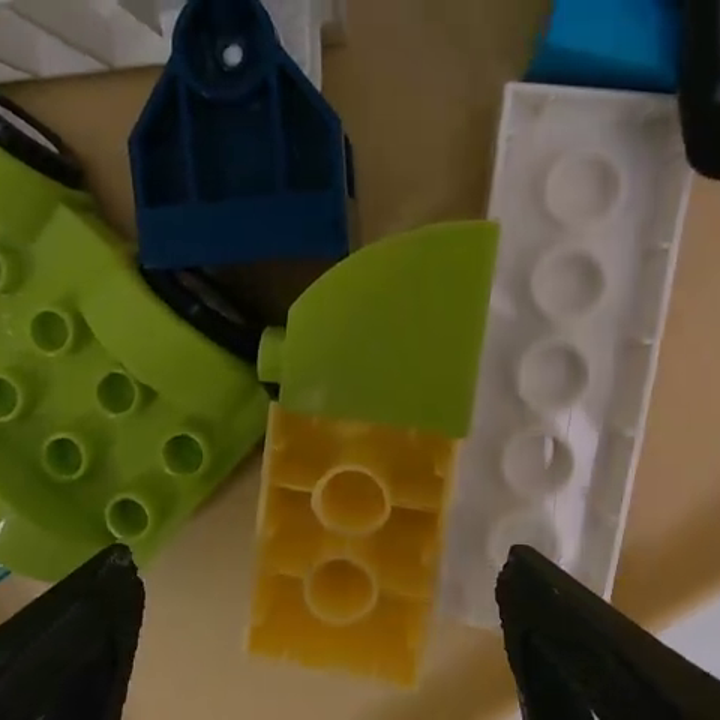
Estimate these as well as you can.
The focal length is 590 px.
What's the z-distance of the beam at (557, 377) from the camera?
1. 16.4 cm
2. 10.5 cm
2
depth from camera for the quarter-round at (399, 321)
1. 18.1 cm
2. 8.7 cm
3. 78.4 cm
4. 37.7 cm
2
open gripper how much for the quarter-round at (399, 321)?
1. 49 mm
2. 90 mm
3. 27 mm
3
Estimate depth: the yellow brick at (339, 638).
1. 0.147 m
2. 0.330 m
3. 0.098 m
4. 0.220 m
3
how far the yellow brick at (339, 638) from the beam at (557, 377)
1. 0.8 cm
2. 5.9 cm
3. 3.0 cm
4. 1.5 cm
2
